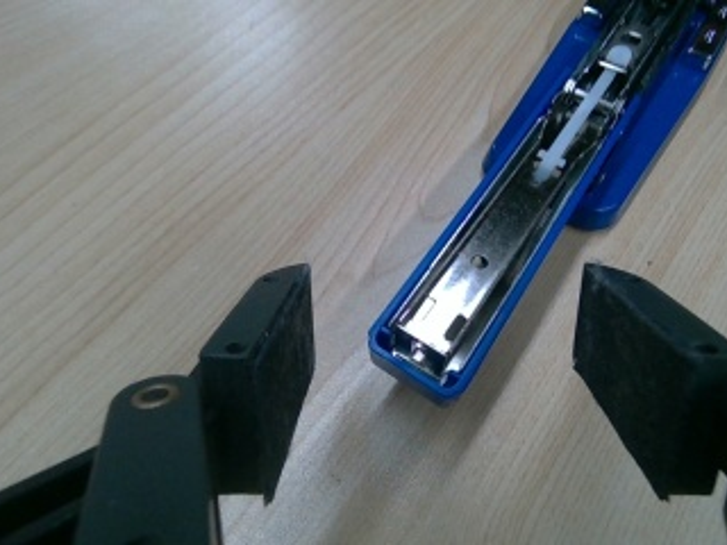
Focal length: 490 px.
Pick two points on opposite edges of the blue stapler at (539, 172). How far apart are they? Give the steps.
Real size: about 4.9 cm
Endpoints: (493, 142), (612, 220)
Size in pixels = sqrt((612 - 493)^2 + (220 - 142)^2) = 142 px
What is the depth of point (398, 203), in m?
0.174
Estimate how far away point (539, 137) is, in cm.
14.6
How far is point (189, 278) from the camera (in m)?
0.162
